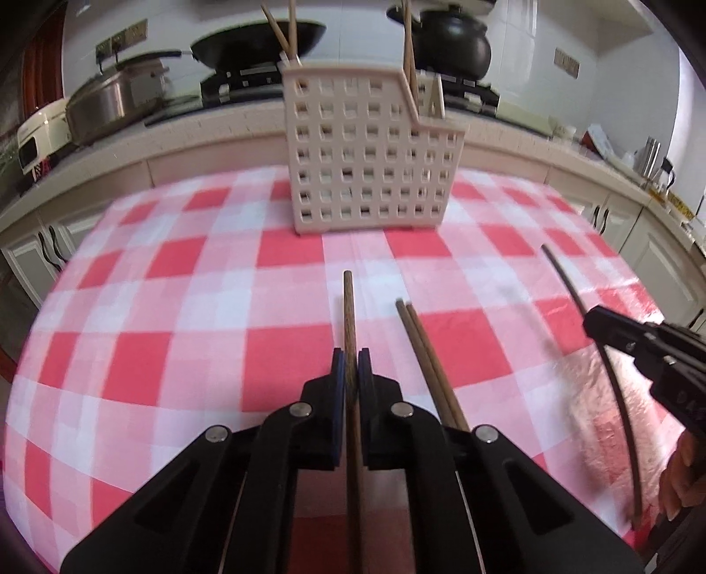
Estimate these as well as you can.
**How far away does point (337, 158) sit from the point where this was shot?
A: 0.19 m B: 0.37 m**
A: 0.19 m

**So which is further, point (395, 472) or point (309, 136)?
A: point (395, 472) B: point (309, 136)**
B: point (309, 136)

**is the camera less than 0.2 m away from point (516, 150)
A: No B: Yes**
A: No

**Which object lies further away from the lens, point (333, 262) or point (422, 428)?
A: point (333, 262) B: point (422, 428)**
A: point (333, 262)

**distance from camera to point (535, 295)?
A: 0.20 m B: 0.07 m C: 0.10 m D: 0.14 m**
A: 0.20 m

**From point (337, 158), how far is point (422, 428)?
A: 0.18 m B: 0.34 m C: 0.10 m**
A: 0.18 m

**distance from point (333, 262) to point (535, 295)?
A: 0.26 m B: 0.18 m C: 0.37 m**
B: 0.18 m

